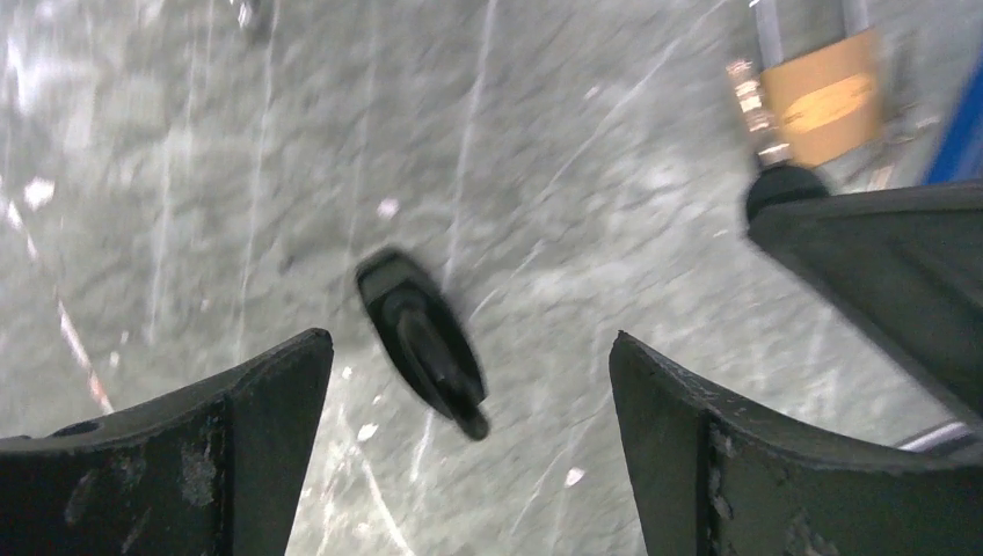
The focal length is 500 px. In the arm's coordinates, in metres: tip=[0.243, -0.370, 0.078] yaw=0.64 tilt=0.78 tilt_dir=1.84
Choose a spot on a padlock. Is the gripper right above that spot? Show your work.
Padlock: at (821, 86)
Spot straight below the gripper: (424, 298)
Gap right in the picture ≈ 0.178 m
Gap up in the picture ≈ 0.094 m
Picture right, in the arm's axes = (cos(yaw), sin(yaw)) = (cos(0.64), sin(0.64)) = (0.802, 0.597)
Picture up, in the arm's axes = (-sin(yaw), cos(yaw)) = (-0.597, 0.802)
Move = gap right × picture right + gap up × picture up = 0.178 × (0.802, 0.597) + 0.094 × (-0.597, 0.802) = (0.087, 0.182) m
New position = tip + move = (0.243, -0.370) + (0.087, 0.182) = (0.330, -0.188) m
Distance to move = √(0.087² + 0.182²) = 0.202 m
Lined up (within 0.02 m)? 0.202 ≥ 0.02, so no
